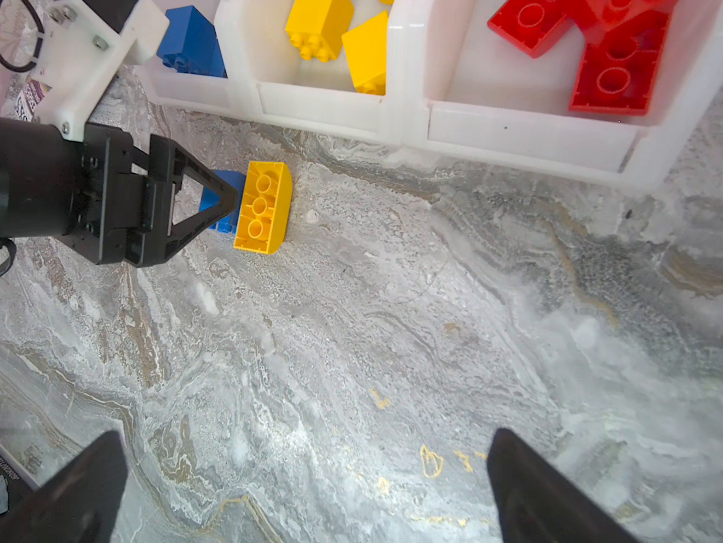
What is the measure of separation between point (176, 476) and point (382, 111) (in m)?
0.306

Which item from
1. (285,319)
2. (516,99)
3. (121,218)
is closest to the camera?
(121,218)

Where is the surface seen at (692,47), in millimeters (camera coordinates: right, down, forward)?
(126, -82, 161)

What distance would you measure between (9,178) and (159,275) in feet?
0.607

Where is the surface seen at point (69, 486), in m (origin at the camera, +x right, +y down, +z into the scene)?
(-0.060, 0.041, 0.070)

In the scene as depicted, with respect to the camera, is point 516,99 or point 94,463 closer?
point 94,463

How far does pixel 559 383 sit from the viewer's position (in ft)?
0.734

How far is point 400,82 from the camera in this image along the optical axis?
201mm

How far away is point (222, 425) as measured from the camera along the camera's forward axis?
0.286 metres

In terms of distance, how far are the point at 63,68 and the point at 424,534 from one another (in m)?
0.322

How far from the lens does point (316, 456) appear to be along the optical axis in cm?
26.1

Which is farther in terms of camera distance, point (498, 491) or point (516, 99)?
point (516, 99)

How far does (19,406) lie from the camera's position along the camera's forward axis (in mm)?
370

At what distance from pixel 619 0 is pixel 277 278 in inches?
9.49

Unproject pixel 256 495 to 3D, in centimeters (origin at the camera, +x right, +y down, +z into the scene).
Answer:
(-7.9, 15.1, 27.3)

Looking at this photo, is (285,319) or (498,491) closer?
(498,491)

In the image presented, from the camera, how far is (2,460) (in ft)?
1.209

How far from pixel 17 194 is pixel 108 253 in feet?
0.151

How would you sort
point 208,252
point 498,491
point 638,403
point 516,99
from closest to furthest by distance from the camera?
point 498,491
point 638,403
point 516,99
point 208,252

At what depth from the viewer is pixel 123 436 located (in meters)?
0.317

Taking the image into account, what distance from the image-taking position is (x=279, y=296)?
10.99 inches

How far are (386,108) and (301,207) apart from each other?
9.9cm

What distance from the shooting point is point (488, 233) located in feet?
0.786
